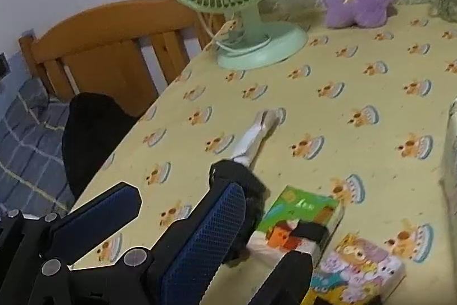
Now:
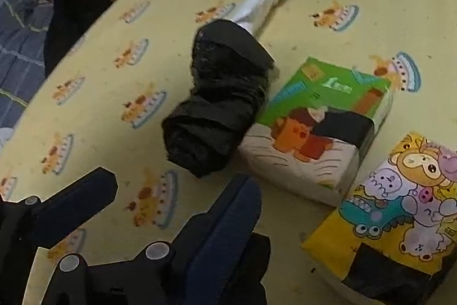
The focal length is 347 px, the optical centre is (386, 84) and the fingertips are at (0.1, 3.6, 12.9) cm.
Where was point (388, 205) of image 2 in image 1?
[332, 275]
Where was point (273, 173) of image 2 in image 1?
[267, 260]
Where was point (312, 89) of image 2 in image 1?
[289, 208]
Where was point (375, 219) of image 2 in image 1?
[324, 283]
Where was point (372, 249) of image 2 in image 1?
[322, 299]
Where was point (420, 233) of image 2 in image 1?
[351, 291]
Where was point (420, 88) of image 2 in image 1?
[364, 199]
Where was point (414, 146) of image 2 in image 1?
[350, 241]
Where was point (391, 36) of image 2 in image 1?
[346, 161]
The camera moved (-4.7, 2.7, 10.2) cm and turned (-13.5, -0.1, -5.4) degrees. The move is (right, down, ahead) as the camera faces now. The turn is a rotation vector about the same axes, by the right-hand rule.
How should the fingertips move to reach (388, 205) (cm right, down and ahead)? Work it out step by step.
Same point in image 1: (332, 275)
Lens distortion: too large to triangulate
Depth by eye ≈ 13.1 cm
Right of the camera ≈ 0.0 cm
Down from the camera ≈ 4.7 cm
From the fingertips = (right, down, depth) − fingertips = (0.0, 4.7, 13.1) − (0.1, 3.6, 12.9) = (-0.1, 1.1, 0.2) cm
Between the fingers? maybe
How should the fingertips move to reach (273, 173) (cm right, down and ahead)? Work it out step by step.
Same point in image 1: (267, 260)
Lens distortion: too large to triangulate
Depth by eye ≈ 15.1 cm
Right of the camera ≈ -5.3 cm
Down from the camera ≈ 4.1 cm
From the fingertips = (right, down, depth) − fingertips = (-5.3, 4.1, 15.1) − (0.1, 3.6, 12.9) = (-5.4, 0.5, 2.2) cm
Between the fingers? no
